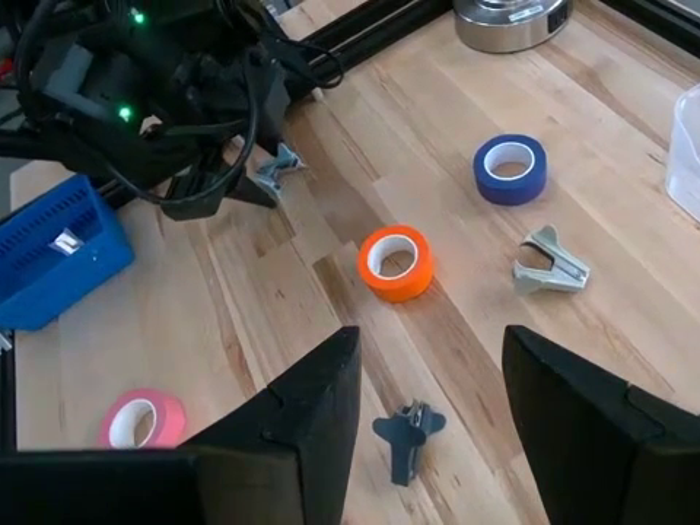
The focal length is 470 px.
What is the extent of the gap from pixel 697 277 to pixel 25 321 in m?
0.61

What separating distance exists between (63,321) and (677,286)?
1.895ft

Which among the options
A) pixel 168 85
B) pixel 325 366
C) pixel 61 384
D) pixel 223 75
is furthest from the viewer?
pixel 61 384

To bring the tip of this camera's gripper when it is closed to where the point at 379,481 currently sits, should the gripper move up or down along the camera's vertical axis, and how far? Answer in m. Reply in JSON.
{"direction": "down", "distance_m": 0.137}

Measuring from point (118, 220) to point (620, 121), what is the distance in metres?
0.55

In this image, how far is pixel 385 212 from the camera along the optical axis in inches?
17.64

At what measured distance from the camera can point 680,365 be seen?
29.8 cm

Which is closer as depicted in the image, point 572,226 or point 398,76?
point 572,226

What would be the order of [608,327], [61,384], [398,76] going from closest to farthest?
[608,327] < [61,384] < [398,76]

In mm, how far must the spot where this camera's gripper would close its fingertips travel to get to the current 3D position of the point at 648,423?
52

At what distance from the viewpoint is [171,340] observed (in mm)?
461

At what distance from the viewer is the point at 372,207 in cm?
45.6

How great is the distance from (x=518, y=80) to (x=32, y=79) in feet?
1.35

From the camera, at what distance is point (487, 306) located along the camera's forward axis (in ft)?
1.20

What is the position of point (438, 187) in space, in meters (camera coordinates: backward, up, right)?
(-0.442, 0.071, 0.084)

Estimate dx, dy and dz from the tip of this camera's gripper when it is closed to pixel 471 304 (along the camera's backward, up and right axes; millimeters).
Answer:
(-266, -15, 78)

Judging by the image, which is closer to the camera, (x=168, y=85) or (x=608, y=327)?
(x=608, y=327)

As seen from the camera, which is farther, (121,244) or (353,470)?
(121,244)

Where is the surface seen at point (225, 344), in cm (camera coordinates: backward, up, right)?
(-43.6, -7.4, -11.1)

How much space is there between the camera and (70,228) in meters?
0.57

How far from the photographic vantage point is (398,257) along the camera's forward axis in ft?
1.36

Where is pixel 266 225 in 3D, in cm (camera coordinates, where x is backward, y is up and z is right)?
(-49.2, 3.8, -8.4)

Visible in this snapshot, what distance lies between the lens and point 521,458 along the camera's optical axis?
307mm

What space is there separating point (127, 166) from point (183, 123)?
0.07 m

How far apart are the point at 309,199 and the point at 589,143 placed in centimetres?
27.3

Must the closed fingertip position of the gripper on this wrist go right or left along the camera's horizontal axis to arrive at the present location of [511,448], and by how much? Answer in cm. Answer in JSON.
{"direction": "right", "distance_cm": 8.9}

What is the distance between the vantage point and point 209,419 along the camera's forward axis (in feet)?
1.33
